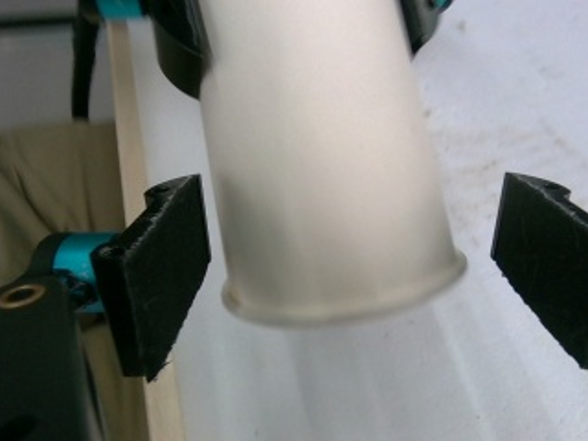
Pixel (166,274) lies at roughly 9 cm from the camera.
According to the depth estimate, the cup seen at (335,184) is 12 cm from the camera.
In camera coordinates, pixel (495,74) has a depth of 29 cm.
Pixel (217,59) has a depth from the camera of 13 cm.
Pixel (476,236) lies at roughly 22 cm from the camera.
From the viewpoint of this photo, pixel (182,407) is 17 cm away.
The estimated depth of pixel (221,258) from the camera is 21 cm.
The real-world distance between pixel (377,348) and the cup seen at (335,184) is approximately 10 cm.
